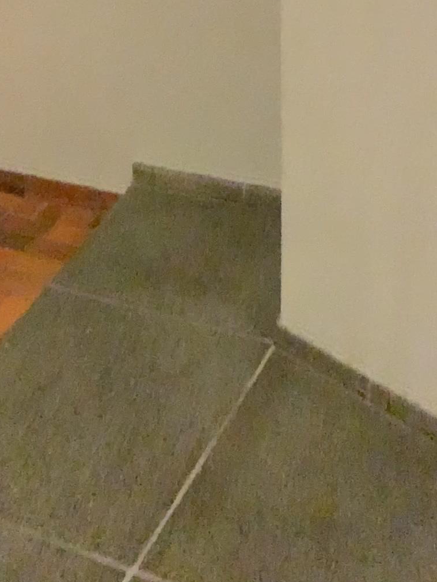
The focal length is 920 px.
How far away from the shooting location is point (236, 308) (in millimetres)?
2419

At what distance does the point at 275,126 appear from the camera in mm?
2750

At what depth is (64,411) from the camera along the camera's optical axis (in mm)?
2099

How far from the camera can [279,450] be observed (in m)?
1.99

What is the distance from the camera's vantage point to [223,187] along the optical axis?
114 inches

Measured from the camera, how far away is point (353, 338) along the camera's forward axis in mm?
2083

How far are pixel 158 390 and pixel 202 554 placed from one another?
482 mm

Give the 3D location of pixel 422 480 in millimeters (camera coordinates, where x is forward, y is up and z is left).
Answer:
(1902, -378, -407)

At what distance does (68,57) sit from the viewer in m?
2.91

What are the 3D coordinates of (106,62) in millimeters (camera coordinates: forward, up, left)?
(2852, 722, 351)

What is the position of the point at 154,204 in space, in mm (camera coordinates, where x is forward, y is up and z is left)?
(2857, 269, 199)

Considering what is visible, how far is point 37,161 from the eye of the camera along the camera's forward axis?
10.5ft

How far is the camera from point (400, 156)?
1.76 metres

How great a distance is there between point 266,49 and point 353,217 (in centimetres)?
87
